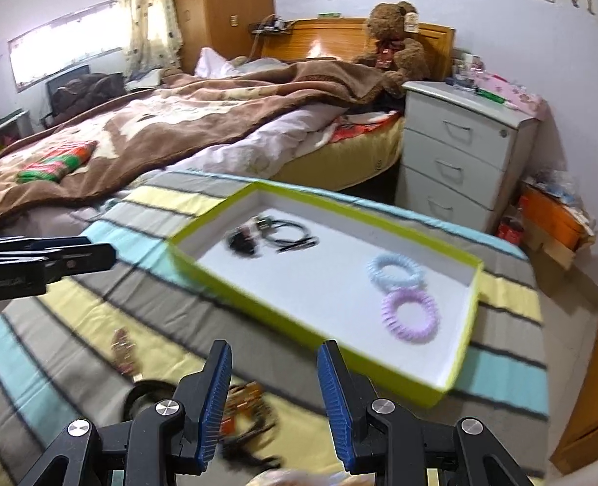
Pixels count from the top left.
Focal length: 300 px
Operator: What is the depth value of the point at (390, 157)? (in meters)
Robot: 1.018 m.
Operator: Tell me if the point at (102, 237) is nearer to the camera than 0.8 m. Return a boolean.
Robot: True
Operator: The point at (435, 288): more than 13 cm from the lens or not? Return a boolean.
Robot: True
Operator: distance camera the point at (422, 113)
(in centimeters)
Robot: 87.2 cm.
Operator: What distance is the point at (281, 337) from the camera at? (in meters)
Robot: 0.235 m.
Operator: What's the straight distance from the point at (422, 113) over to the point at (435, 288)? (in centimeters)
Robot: 81.1 cm.
